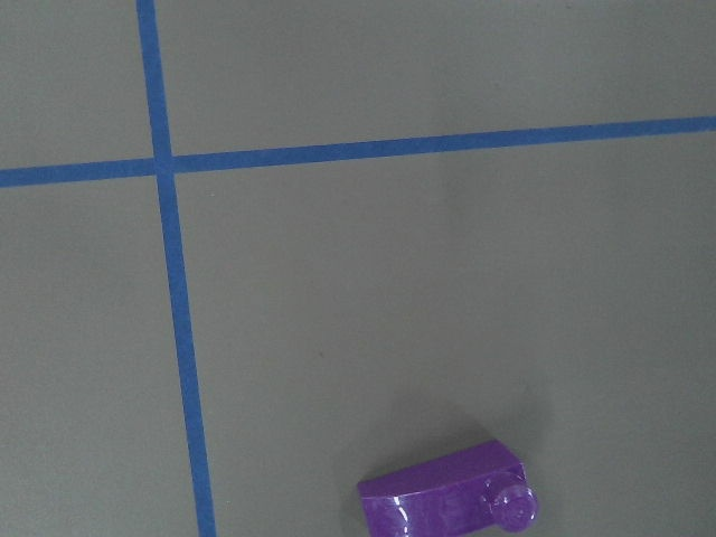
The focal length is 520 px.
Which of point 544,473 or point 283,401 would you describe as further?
point 544,473

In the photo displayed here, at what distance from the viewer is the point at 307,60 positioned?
12.00 inches

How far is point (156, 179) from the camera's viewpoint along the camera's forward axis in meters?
0.30

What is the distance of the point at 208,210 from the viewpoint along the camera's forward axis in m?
0.30

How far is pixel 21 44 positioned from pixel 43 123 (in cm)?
4.5

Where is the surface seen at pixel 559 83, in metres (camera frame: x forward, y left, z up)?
(0.326, -0.126, 0.118)

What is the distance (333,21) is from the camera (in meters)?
0.31

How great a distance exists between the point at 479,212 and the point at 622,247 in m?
0.10

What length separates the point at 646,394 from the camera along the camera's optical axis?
0.34 metres

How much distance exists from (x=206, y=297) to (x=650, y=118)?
0.988 ft

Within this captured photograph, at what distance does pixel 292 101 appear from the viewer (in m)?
0.30

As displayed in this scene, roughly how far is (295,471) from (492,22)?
29.8cm

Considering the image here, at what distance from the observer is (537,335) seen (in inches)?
13.00

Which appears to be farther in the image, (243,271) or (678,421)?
(678,421)

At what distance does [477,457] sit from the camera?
12.35 inches

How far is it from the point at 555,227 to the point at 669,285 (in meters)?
0.09

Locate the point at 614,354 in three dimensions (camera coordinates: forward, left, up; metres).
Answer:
(0.338, -0.166, -0.054)

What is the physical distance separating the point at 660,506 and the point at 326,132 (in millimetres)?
328

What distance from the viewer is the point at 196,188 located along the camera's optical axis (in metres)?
0.30

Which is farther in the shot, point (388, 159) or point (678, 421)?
point (678, 421)

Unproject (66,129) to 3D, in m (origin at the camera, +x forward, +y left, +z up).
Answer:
(0.289, 0.162, 0.079)
